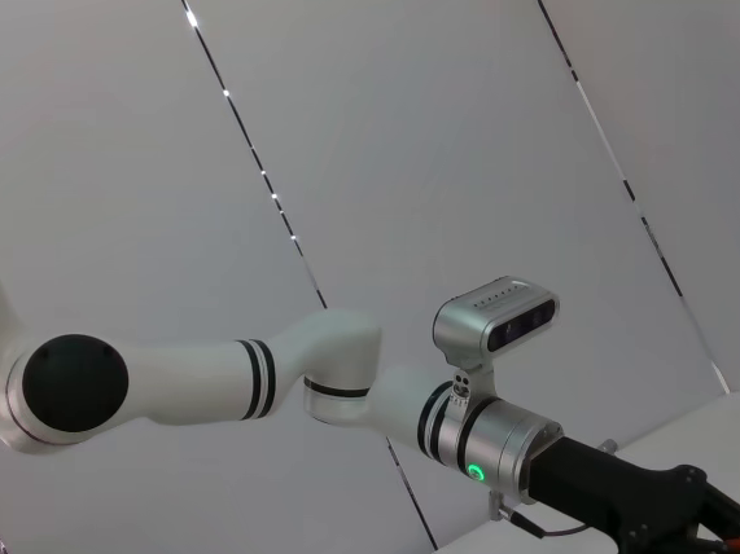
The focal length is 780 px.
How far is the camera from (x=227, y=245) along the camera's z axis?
0.909 metres

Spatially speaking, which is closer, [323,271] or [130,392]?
[130,392]

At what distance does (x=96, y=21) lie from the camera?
90.4 centimetres

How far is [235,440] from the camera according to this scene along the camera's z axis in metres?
0.912

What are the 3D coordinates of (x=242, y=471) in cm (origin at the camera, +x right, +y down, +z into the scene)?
(-14.5, 22.3, 91.1)

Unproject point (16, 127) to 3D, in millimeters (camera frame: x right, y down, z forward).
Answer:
(-391, -166, 888)

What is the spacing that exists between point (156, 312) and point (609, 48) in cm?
59.1

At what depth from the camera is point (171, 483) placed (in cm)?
90.3

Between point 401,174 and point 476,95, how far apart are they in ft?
0.439

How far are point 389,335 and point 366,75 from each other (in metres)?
0.311

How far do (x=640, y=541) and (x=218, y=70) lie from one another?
2.277ft

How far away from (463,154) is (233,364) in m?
0.493

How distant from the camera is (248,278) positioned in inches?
35.81

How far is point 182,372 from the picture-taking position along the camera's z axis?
0.524 meters

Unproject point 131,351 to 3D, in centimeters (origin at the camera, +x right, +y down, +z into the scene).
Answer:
(-15.2, 4.8, 51.0)

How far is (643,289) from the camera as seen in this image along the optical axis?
3.138 ft

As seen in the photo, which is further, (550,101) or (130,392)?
(550,101)

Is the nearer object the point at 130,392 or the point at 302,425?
the point at 130,392

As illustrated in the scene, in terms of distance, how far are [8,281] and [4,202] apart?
0.286 feet

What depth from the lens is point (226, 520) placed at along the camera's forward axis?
2.972 feet

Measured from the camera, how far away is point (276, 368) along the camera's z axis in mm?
568
